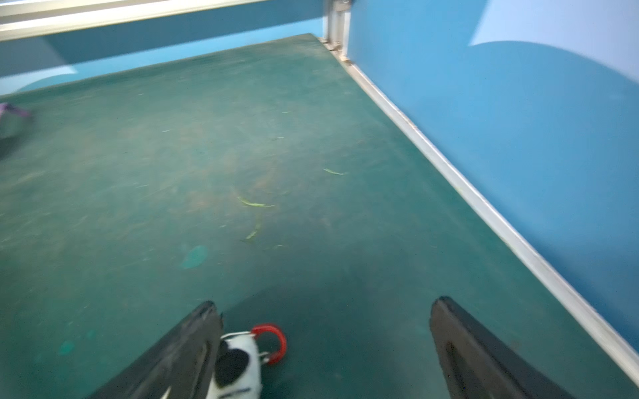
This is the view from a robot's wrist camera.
The red carabiner is the target. How far do I shift sideways and vertically to align? -> Move 0.041 m to the left and 0.060 m down.
